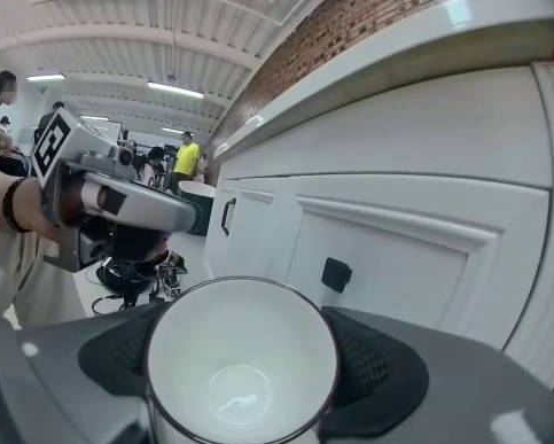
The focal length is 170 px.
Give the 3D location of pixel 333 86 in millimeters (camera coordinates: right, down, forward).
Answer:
(71, -158, 176)

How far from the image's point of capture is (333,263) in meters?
0.181

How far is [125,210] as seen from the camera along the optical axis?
0.112m

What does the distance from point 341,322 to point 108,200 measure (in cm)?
18.7

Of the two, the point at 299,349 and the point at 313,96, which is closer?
the point at 299,349

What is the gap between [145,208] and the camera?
118mm

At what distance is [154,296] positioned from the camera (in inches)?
28.81

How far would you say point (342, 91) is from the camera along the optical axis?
0.179 m

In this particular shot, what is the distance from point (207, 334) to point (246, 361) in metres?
0.025

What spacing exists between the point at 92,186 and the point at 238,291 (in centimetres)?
15.7

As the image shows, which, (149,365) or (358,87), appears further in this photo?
(358,87)

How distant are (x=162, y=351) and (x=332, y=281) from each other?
0.169 meters

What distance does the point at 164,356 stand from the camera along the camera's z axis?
0.053 metres

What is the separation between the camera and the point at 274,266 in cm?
30.2

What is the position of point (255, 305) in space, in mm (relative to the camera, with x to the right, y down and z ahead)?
(-9, 40, 77)

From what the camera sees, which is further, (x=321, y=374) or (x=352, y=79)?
(x=352, y=79)

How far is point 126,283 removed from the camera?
0.614m

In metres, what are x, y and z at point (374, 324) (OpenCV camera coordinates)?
(0.039, 0.039, 0.059)

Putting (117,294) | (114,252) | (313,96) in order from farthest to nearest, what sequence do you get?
(117,294), (313,96), (114,252)

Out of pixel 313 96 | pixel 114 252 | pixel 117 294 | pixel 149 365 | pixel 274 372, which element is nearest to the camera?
pixel 149 365

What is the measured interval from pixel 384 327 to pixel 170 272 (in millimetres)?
1144

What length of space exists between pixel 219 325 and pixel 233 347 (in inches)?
0.54

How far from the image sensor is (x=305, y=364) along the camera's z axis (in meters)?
0.067
